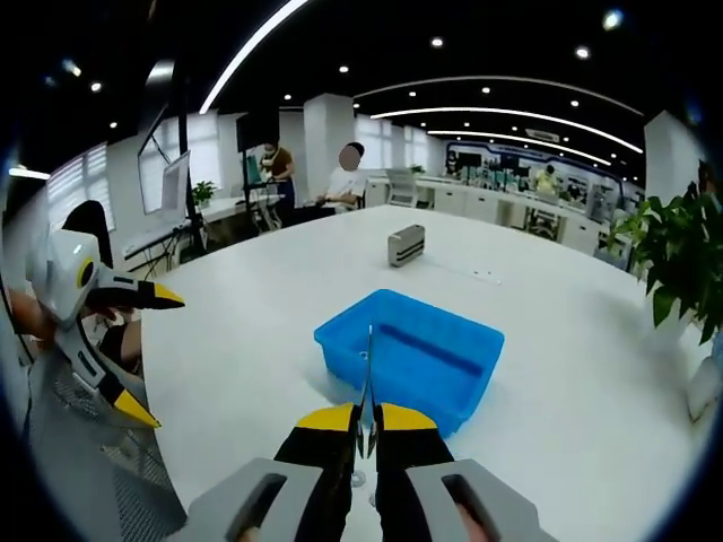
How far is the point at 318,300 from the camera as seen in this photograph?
15.45 inches

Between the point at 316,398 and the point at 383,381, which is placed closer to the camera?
the point at 383,381

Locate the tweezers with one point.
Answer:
(368, 383)

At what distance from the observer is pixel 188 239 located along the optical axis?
5.670 ft

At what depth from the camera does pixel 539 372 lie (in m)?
0.23

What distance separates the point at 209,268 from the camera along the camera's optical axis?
0.54 meters

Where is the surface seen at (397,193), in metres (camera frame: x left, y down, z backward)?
(-0.387, -1.111, -2.695)

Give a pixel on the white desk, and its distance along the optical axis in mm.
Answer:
(227, 328), 324 mm

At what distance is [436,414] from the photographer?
0.552 ft

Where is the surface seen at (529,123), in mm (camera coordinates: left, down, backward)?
(-3221, -3191, -3006)

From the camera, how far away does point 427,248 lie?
0.59 metres

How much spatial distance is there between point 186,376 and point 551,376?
46.9 centimetres

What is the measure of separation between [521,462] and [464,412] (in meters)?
0.10

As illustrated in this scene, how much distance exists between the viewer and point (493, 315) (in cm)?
34.0

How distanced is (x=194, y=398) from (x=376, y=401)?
0.21 meters

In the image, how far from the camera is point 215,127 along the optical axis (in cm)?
281.0

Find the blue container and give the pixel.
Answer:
[435,359]

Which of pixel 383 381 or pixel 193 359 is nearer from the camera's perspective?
pixel 383 381

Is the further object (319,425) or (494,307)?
(494,307)

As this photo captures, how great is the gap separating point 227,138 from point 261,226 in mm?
2656
